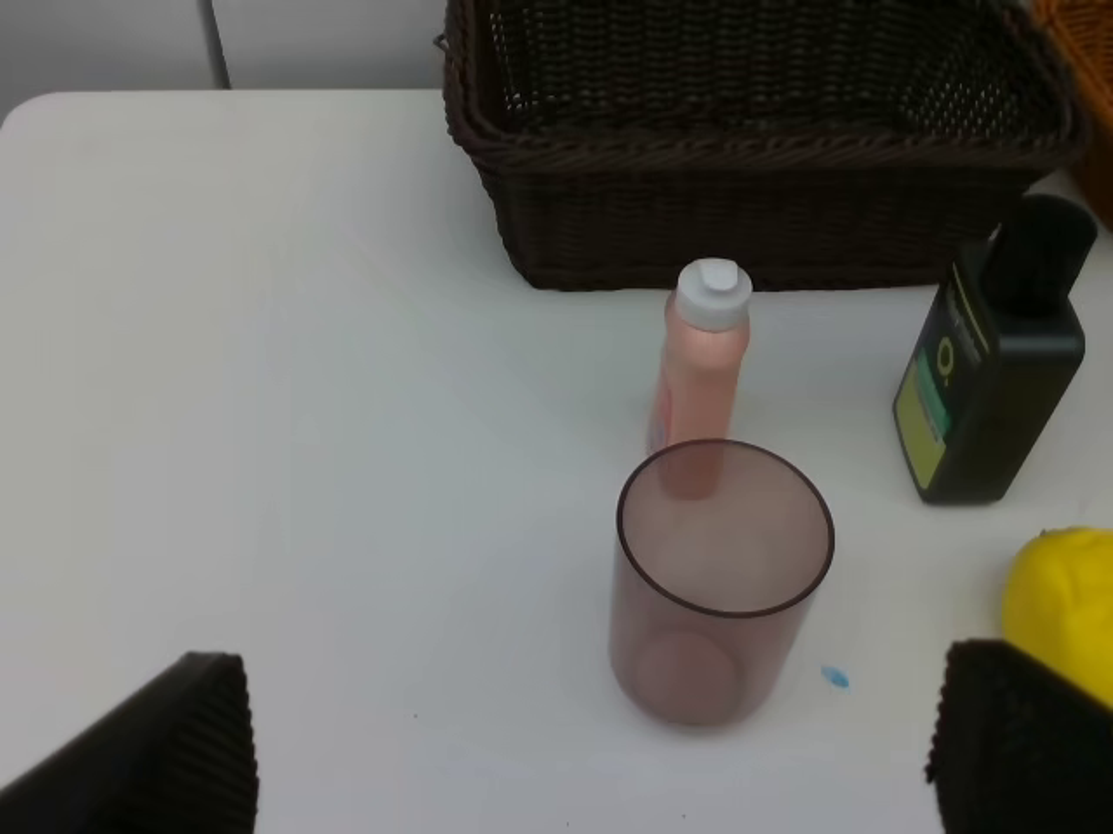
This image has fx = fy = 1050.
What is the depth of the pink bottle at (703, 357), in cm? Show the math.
Real size ≈ 3.1 cm
Edge pixels: (662, 352), (740, 363)
Apparent size = √((740 - 662)² + (363 - 352)²) = 79 px
Depth = focal length × real size / apparent size = 1050 × 3.1 / 79 = 41.2 cm
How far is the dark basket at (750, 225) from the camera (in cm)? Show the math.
Real size ≈ 28.1 cm
Edge pixels: (459, 145), (1079, 145)
Apparent size = 1079 - 459 = 620 px
Depth = focal length × real size / apparent size = 1050 × 28.1 / 620 = 47.6 cm
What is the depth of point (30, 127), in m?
0.65
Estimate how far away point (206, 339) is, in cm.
53.3
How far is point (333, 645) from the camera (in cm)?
42.4
